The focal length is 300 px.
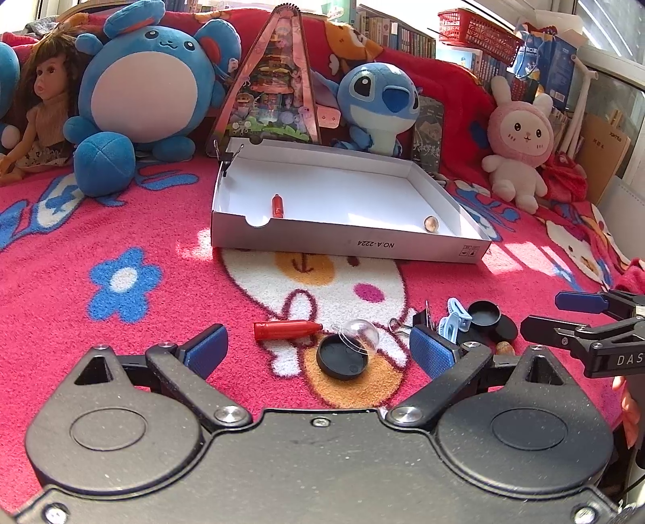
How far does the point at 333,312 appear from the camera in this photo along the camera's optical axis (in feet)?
0.737

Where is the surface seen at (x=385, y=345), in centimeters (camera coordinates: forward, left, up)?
(20.9, -4.8, -6.7)

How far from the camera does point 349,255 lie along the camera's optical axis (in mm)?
282

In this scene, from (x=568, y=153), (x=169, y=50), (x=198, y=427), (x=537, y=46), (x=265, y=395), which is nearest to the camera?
(x=198, y=427)

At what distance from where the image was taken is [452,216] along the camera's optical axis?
384 millimetres

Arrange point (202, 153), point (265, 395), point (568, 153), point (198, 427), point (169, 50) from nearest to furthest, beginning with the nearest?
point (198, 427), point (265, 395), point (169, 50), point (202, 153), point (568, 153)

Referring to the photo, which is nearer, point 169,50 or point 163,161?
point 169,50

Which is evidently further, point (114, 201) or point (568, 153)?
point (568, 153)

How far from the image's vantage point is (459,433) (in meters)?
0.049

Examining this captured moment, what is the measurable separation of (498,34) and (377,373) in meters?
0.792

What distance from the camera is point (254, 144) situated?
0.420m

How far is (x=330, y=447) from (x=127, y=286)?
0.207 m

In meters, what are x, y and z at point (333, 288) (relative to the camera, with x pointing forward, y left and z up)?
(0.246, -0.011, -0.029)

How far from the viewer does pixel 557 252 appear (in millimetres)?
430

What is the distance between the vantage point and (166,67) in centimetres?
29.5

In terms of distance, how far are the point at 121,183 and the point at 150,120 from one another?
107mm

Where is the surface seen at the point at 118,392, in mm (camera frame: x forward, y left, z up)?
(57, 51, -35)

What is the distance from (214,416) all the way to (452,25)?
2.680 feet

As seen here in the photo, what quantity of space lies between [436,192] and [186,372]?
423 mm

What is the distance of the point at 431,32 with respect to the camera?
536 millimetres

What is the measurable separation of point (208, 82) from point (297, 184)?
0.204m

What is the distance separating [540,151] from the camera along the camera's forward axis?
0.513 m

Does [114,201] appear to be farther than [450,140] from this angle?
No
